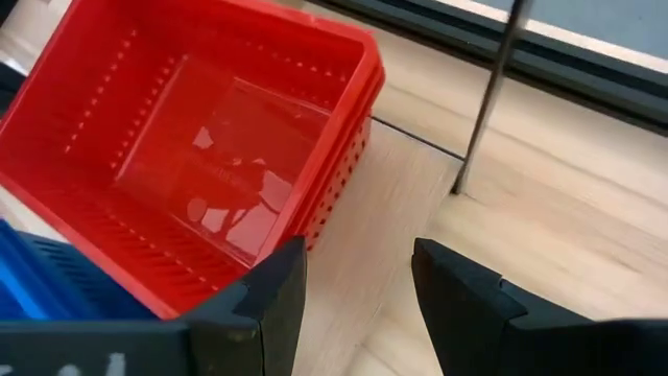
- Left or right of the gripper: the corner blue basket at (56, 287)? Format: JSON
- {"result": "left"}
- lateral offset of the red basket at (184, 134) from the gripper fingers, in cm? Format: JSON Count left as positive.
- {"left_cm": 10.0}
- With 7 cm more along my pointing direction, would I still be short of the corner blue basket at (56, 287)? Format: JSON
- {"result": false}
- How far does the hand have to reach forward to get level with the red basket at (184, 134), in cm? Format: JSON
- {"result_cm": 10.9}
